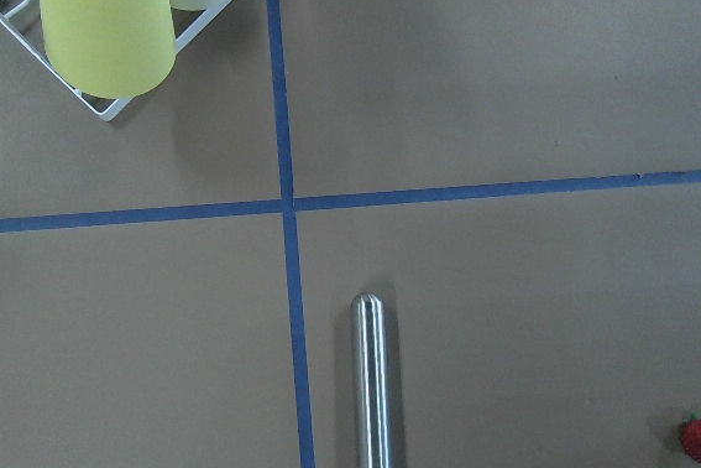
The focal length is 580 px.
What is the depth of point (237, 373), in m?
0.412
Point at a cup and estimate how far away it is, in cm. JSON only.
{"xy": [106, 11], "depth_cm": 29.8}
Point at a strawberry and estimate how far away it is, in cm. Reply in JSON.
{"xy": [696, 430], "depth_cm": 39.6}
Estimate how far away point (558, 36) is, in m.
0.444
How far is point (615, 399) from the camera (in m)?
0.417
